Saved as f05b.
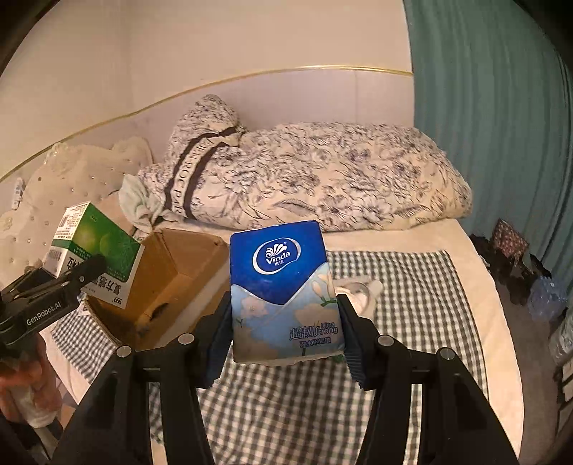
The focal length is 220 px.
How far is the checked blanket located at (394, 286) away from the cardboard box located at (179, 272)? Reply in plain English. ~0.549 m
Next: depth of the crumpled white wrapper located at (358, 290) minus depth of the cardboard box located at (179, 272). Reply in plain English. Looks like -0.147 m.
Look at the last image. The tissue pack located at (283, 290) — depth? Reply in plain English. That's 0.103 m.
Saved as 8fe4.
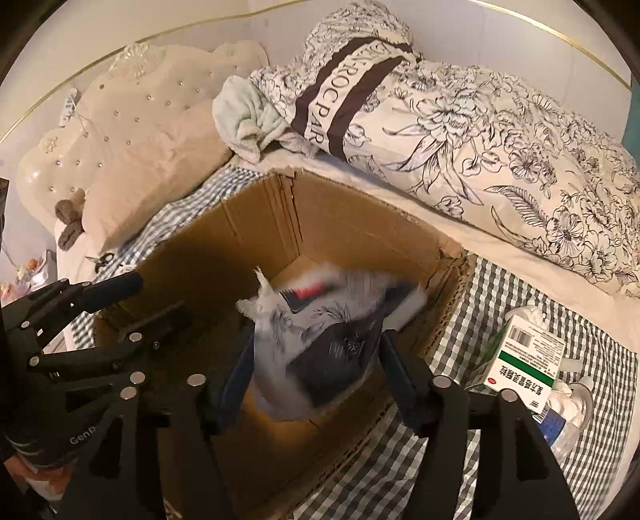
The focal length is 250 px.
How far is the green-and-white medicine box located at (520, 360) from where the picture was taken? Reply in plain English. 0.157 m or so.
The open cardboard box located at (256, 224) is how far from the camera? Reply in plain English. 0.281 m.
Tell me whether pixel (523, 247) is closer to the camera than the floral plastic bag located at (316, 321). no
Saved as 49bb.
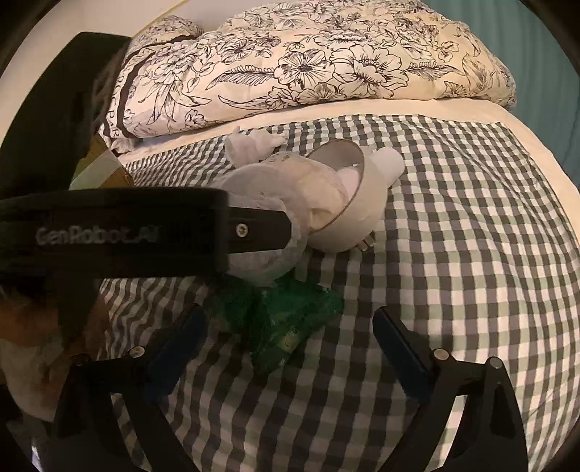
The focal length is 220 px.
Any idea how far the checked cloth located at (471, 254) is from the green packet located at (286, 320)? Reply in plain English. Around 0.139 m, point to point.
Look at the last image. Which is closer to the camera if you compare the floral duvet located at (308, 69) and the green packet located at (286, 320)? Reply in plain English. It's the green packet.
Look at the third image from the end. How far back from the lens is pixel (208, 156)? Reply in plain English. About 0.692 m.
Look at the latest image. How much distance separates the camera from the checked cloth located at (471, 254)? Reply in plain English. 0.124 m or so.
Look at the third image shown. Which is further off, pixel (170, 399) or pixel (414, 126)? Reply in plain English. That would be pixel (414, 126).
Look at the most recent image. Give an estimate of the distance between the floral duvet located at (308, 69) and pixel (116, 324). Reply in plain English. My estimate is 0.448 m.
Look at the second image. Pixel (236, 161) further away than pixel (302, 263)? yes
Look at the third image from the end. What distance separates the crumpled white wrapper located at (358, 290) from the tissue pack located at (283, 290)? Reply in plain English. Best guess: 0.348 m.
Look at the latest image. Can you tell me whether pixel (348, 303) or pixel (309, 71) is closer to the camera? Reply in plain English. I'd say pixel (348, 303).
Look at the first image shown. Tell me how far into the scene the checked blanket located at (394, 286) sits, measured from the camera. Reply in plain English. I'd estimate 0.447 m.
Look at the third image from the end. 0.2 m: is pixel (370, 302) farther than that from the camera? yes
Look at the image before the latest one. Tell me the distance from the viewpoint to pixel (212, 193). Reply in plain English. Pixel (212, 193) sits about 0.505 m away.
